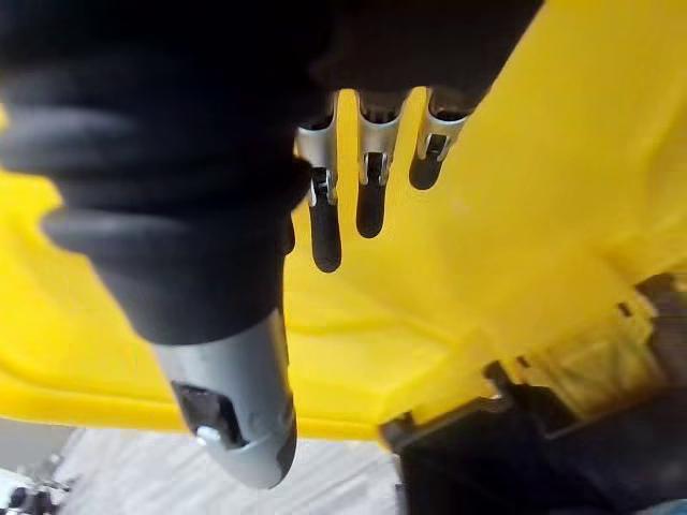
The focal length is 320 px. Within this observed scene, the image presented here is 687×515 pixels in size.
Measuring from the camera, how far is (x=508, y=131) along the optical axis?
0.587 ft

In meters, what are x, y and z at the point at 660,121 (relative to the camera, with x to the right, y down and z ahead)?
(0.188, -0.085, 0.183)

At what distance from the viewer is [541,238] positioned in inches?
9.03

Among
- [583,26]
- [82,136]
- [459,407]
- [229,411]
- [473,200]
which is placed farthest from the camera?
[459,407]

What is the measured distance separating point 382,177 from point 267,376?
0.322 ft

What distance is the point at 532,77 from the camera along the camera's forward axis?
0.530 ft

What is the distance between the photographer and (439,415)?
282 millimetres

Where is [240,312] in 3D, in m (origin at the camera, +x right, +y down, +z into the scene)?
(-0.018, 0.008, 0.061)

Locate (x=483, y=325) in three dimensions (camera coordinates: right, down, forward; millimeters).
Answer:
(121, 46, 263)

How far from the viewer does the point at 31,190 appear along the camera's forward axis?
6.04 inches

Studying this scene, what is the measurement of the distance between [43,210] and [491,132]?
0.764 feet

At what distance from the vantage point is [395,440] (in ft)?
0.949

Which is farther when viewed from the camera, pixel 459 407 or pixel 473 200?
pixel 459 407

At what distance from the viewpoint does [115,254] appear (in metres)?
0.054

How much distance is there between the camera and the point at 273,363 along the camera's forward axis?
7.2 cm

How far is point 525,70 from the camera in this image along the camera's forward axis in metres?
0.159

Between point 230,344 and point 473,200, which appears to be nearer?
point 230,344

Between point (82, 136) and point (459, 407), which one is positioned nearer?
point (82, 136)

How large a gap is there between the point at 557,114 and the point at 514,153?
0.027 metres

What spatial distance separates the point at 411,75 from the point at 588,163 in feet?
0.635

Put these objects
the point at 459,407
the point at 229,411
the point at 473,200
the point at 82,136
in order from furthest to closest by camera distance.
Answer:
1. the point at 459,407
2. the point at 473,200
3. the point at 229,411
4. the point at 82,136

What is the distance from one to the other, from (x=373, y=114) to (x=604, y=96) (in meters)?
0.151

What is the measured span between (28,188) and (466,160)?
22.6 cm
